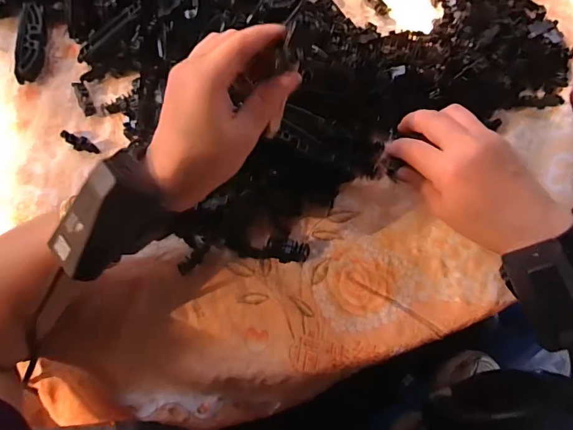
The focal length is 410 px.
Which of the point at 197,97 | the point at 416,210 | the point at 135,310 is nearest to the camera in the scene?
the point at 197,97

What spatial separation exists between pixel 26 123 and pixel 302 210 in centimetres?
25.6

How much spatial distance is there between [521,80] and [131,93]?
359 mm

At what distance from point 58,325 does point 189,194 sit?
0.150 meters

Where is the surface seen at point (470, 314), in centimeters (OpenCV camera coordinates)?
(14.8, 8.0, 32.8)

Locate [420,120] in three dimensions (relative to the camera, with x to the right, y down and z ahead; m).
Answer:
(0.105, -0.074, 0.318)

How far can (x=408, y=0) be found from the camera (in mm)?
401

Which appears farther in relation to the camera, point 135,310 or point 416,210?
point 416,210

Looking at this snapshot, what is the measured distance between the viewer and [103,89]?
37.4 centimetres

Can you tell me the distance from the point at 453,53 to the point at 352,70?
0.313ft

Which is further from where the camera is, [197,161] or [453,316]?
[453,316]

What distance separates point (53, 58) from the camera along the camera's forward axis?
376mm

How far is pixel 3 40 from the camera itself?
383 millimetres

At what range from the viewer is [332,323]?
1.065ft

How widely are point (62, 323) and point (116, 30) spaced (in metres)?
0.251

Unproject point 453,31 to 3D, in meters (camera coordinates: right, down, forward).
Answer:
(0.155, -0.170, 0.378)

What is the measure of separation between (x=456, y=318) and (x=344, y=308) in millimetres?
90

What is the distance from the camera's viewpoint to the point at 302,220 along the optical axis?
0.344 metres

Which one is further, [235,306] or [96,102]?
[96,102]

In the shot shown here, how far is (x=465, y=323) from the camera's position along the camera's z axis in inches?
12.92

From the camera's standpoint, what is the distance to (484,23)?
37.5 cm

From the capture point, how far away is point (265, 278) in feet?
1.090

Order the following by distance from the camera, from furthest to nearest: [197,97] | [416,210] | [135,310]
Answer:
1. [416,210]
2. [135,310]
3. [197,97]
